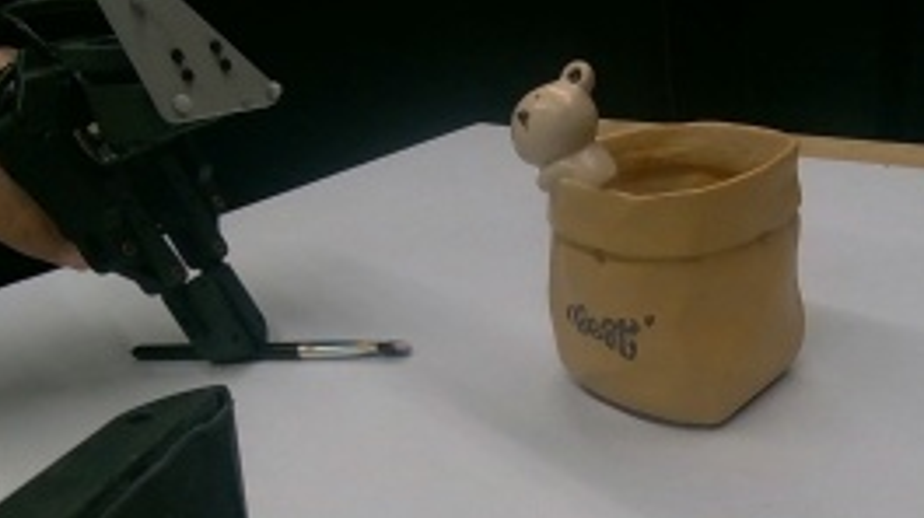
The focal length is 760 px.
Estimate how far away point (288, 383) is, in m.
0.318
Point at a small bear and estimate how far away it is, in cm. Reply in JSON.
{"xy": [558, 120], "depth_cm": 22.2}
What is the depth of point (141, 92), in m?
0.283
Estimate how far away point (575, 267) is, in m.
0.236
